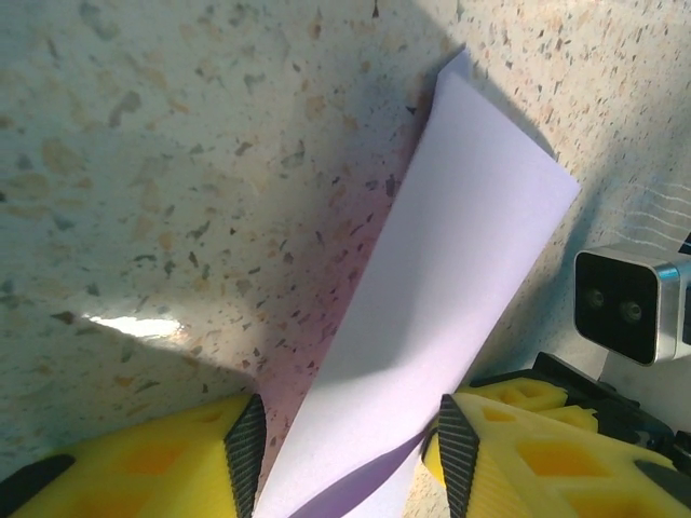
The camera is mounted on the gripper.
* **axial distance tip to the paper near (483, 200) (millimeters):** 49
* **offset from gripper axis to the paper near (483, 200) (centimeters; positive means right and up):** (3.8, 3.3)
